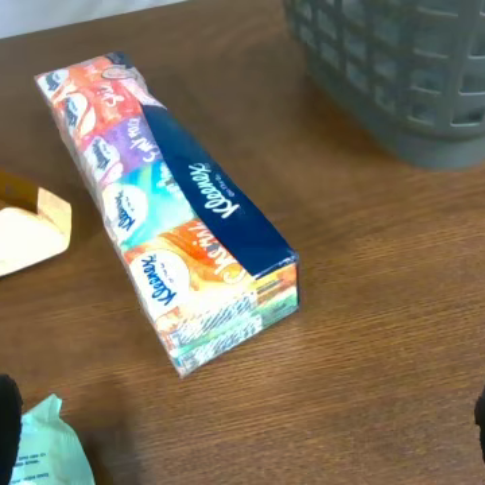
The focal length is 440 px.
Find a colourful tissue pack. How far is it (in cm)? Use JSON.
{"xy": [208, 257], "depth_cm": 20.7}
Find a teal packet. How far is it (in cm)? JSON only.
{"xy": [53, 464], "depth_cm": 17.8}
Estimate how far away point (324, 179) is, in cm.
31.1
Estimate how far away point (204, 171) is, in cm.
24.3
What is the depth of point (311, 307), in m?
0.247
